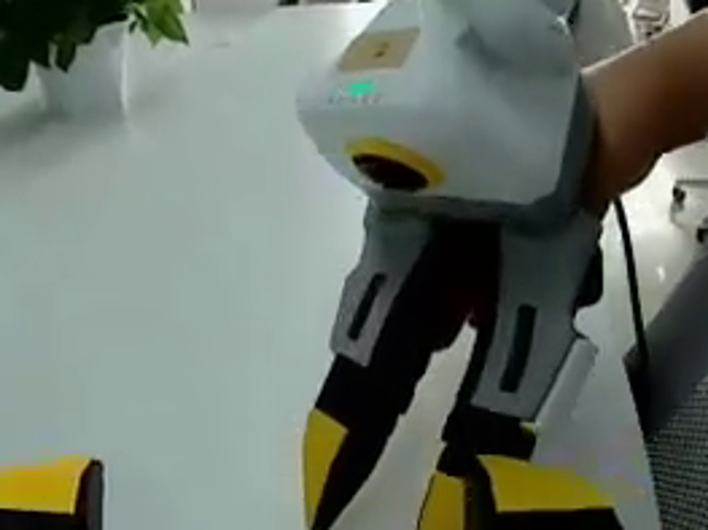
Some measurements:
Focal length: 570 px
Query: Report the depth difference of the surface at (235, 230) with respect to the surface at (154, 281). [millimeters] Format: JSON
Result: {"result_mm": 59}
Query: Tell me how far into the scene the surface at (316, 482) sits, measured from the camera. [millimeters] Format: JSON
Result: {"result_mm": 201}
Query: What's nearer the camera in this picture, the surface at (679, 195) or the surface at (149, 488)? Format: JSON
Result: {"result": "surface at (149, 488)"}
Query: Does the surface at (523, 243) appear deeper in the image than the surface at (310, 36)? Format: JSON
Result: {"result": false}
Query: I need the actual distance from the surface at (149, 488) to the surface at (679, 195), not the on-screen one. [millimeters] Format: JSON
Result: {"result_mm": 2516}
Query: What's the spatial distance between the surface at (523, 243) and the surface at (316, 482), in millimeters? Format: JSON
Result: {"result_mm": 113}
